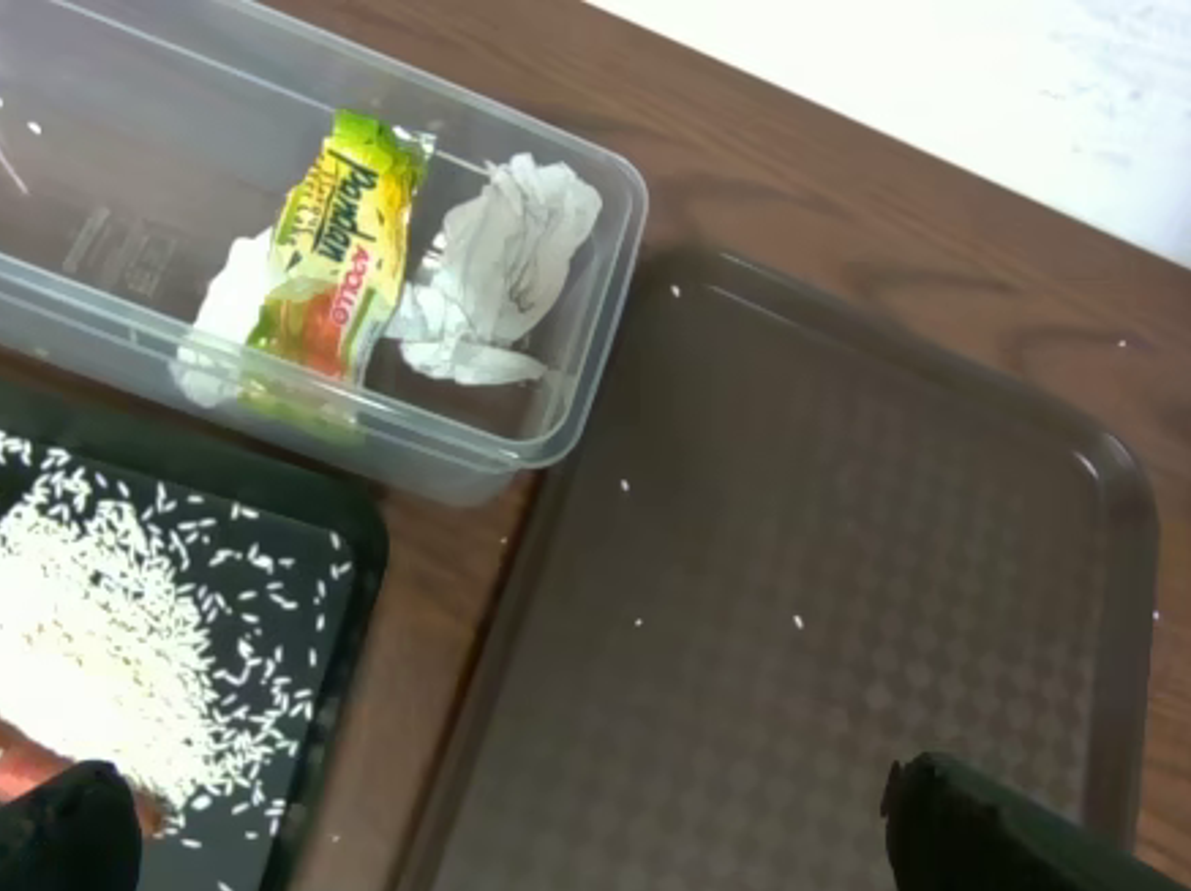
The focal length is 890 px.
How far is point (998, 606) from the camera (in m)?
0.423
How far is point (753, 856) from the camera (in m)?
0.364
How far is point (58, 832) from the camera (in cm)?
8.2
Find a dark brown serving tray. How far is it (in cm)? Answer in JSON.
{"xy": [829, 589], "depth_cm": 40.6}
